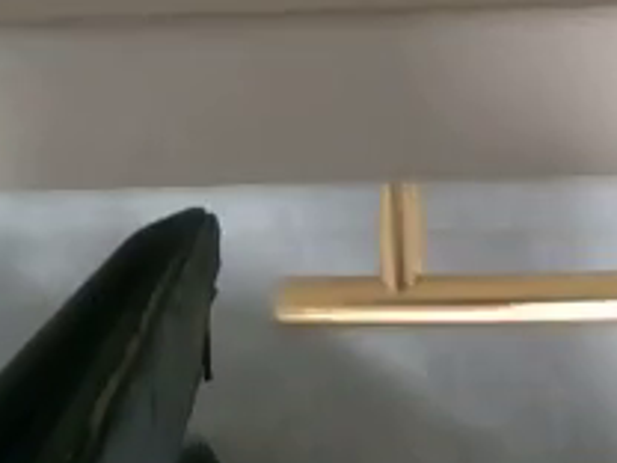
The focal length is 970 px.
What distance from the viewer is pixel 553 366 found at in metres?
0.631

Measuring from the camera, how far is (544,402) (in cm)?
63.4

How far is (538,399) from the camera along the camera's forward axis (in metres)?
0.634

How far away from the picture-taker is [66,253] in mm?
704

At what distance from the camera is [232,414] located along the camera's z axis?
0.694 meters

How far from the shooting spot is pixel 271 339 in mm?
682

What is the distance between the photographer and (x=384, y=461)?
0.670m

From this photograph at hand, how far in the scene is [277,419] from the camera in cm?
68.5
